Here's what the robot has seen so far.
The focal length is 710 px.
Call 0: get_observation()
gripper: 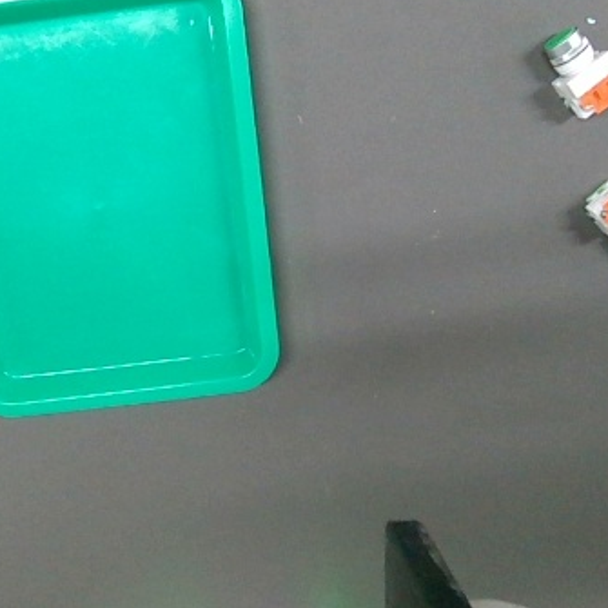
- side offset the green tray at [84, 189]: 4.1 inches left
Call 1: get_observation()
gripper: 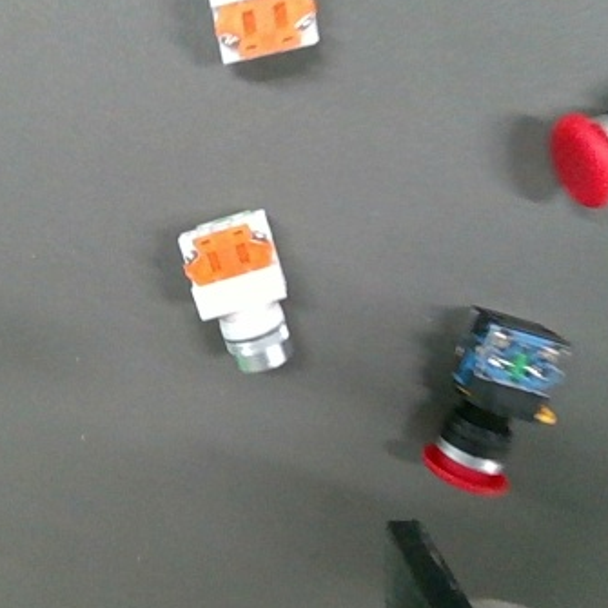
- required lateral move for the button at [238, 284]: Right
